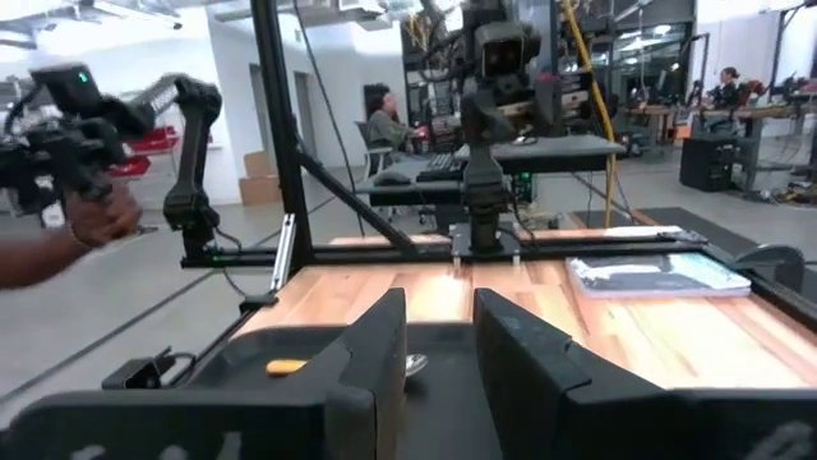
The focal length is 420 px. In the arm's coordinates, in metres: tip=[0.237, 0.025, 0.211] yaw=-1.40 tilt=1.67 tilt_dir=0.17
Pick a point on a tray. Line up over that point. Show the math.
Tray: at (447, 433)
Where the gripper would land: below the picture
Offset right in the picture ≈ 0.011 m
Offset up in the picture ≈ 0.206 m
Picture right, in the arm's axes = (cos(yaw), sin(yaw)) = (cos(-1.40), sin(-1.40)) = (0.170, -0.985)
Picture up, in the arm's axes = (-sin(yaw), cos(yaw)) = (0.985, 0.170)
Move = offset right × picture right + offset up × picture up = 0.011 × (0.170, -0.985) + 0.206 × (0.985, 0.170) = (0.205, 0.024) m
New position = tip + move = (0.237, 0.025) + (0.205, 0.024) = (0.442, 0.049) m
Length of the move = √(0.205² + 0.024²) = 0.206 m
Lined up to begin with (within 0.02 m)? 0.206 ≥ 0.02, so no
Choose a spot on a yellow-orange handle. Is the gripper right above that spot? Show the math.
Yellow-orange handle: at (278, 366)
Where the gripper would land: below the picture
Offset right in the picture ≈ -0.174 m
Offset up in the picture ≈ 0.321 m
Picture right, in the arm's axes = (cos(yaw), sin(yaw)) = (cos(-1.40), sin(-1.40)) = (0.170, -0.985)
Picture up, in the arm's axes = (-sin(yaw), cos(yaw)) = (0.985, 0.170)
Move = offset right × picture right + offset up × picture up = -0.174 × (0.170, -0.985) + 0.321 × (0.985, 0.170) = (0.287, 0.226) m
New position = tip + move = (0.237, 0.025) + (0.287, 0.226) = (0.524, 0.251) m
Length of the move = √(0.287² + 0.226²) = 0.365 m
Lined up (within 0.02 m)? 0.365 ≥ 0.02, so no
